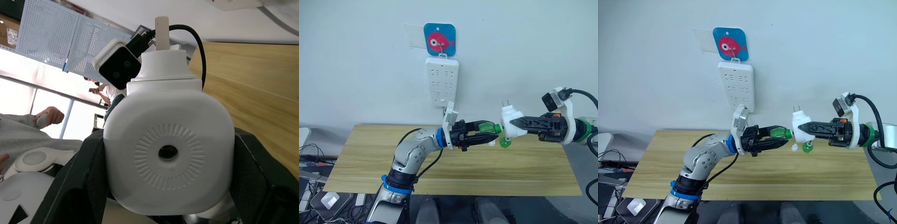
1. What distance separates point x=148, y=176 from the person seen at x=44, y=119?
About 90.7 cm.
2. What distance separates point x=165, y=123 from point x=134, y=138?
About 1.4 cm.
3. What distance separates point x=231, y=103 from point x=203, y=196?
About 44.1 cm.
4. What distance separates point x=104, y=178 from point x=262, y=167?
About 6.1 cm.
5. is the person seen at x=44, y=119 nearer to camera compared to point x=203, y=196
(Y/N)
N.
6. How far away does point x=148, y=176 sit from the point where this was shot?
About 8.0 cm.
